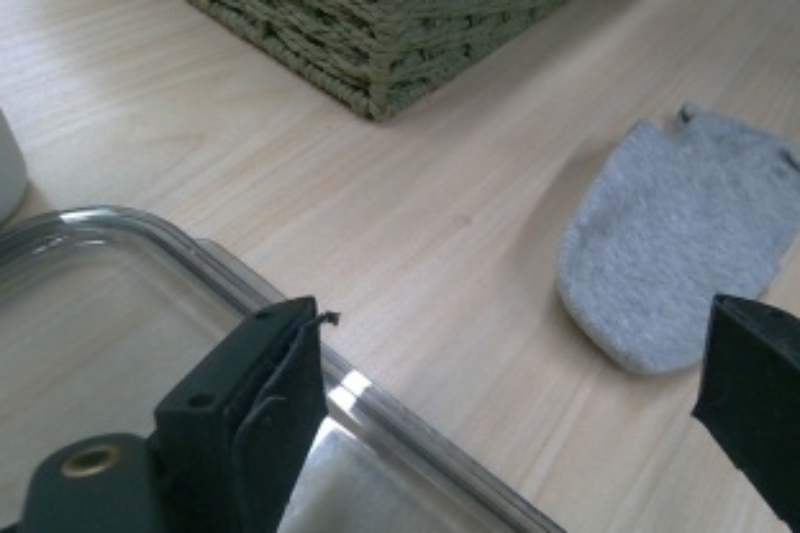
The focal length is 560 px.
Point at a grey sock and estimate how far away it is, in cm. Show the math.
Pixel: (683, 226)
Edge pixels: (596, 182), (761, 292)
Apparent size = √((761 − 596)² + (292 − 182)²) = 198 px
True size ≈ 7.1 cm
Depth = focal length × true size ÷ apparent size = 560 × 7.1 ÷ 198 = 20.1 cm
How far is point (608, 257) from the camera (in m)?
0.195
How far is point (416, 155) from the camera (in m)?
0.205
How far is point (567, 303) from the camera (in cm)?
17.0
